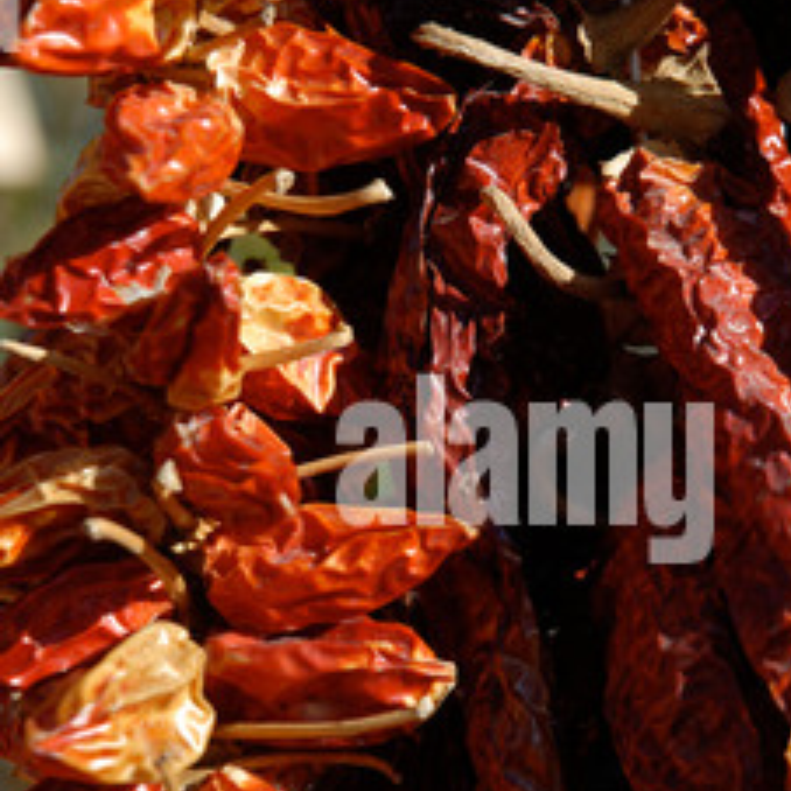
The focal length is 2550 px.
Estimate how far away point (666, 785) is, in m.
0.347
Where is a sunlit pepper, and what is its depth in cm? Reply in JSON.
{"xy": [327, 99], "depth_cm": 36.7}
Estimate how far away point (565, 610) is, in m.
0.379
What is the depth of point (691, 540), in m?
0.355
